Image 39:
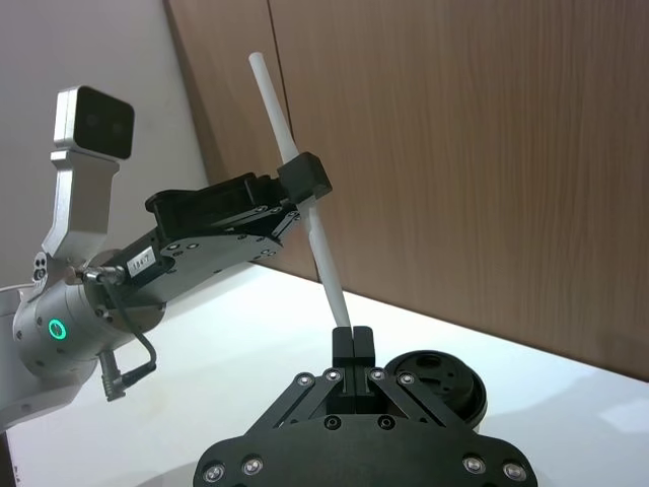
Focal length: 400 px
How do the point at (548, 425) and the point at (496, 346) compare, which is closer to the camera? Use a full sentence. Checking the point at (548, 425) against the point at (496, 346), the one with less depth is the point at (548, 425).
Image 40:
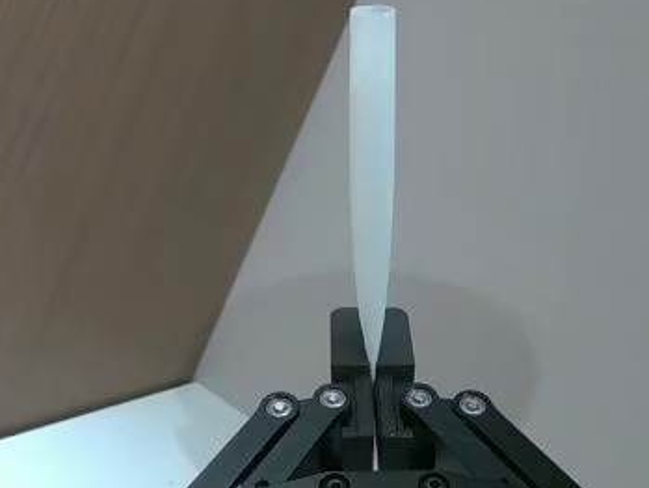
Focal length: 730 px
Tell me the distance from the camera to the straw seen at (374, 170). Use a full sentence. The distance from the camera to the straw seen at (374, 170) comes out to 15.6 cm.
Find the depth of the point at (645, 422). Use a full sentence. The estimated depth of the point at (645, 422) from the camera is 65.8 cm.
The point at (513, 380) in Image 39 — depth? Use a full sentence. The z-distance from the camera to the point at (513, 380) in Image 39 is 43.9 cm.
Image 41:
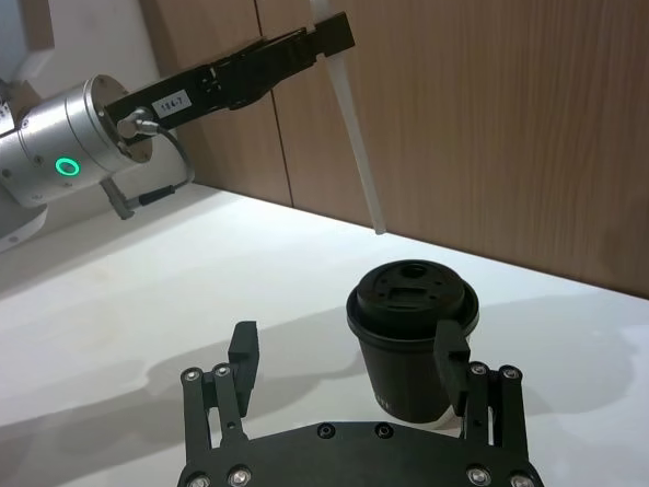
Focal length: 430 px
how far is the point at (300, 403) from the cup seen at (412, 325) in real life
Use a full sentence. The cup seen at (412, 325) and the point at (300, 403) are 13.9 cm apart.
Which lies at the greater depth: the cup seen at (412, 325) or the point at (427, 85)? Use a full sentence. Of the cup seen at (412, 325) and the point at (427, 85), the more distant from the viewpoint is the point at (427, 85).
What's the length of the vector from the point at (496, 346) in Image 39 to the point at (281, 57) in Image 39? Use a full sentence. The point at (281, 57) in Image 39 lies at a distance from the point at (496, 346) in Image 39 of about 53.6 cm.
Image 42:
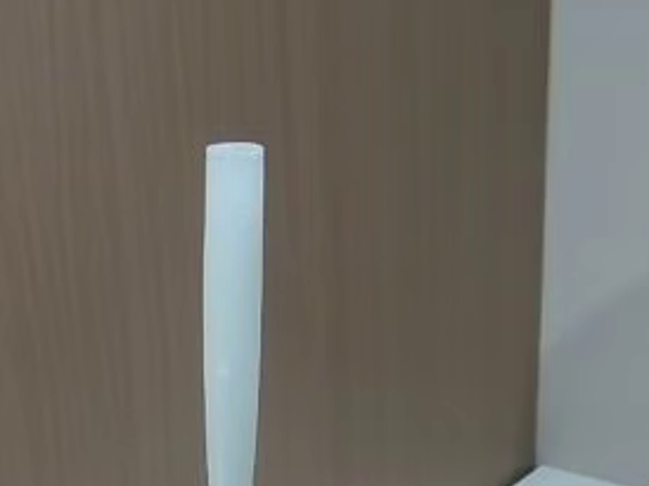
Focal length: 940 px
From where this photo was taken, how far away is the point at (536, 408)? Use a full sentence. From the viewpoint of this photo, the point at (536, 408) is 82.5 cm away.
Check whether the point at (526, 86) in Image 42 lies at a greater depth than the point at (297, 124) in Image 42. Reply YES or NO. YES.
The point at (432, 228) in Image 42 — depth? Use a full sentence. The distance from the camera to the point at (432, 228) in Image 42 comes out to 66.1 cm.
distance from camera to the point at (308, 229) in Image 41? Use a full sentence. The photo places the point at (308, 229) in Image 41 at a depth of 65.3 cm.
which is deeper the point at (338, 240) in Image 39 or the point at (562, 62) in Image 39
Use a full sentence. Between the point at (338, 240) in Image 39 and the point at (562, 62) in Image 39, the more distant from the lens is the point at (338, 240) in Image 39.
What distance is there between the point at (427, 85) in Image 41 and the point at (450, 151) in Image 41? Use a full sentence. The straight-line distance between the point at (427, 85) in Image 41 and the point at (450, 151) in Image 41 is 7.7 cm.
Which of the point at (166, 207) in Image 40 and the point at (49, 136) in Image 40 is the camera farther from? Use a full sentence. Between the point at (166, 207) in Image 40 and the point at (49, 136) in Image 40, the one lying at greater depth is the point at (166, 207) in Image 40.
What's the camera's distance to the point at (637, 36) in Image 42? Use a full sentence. The point at (637, 36) in Image 42 lies at roughly 72.5 cm from the camera.
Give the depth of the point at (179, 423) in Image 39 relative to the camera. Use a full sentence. The estimated depth of the point at (179, 423) in Image 39 from the camera is 46.4 cm.
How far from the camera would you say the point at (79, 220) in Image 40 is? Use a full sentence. The camera sees the point at (79, 220) in Image 40 at a depth of 56.7 cm.
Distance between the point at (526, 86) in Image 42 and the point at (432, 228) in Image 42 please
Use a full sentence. Going straight from the point at (526, 86) in Image 42 to the point at (432, 228) in Image 42 covers 15.7 cm.
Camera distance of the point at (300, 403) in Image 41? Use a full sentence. From where the picture was taken, the point at (300, 403) in Image 41 is about 35.2 cm away.
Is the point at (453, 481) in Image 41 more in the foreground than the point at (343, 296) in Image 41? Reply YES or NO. YES.
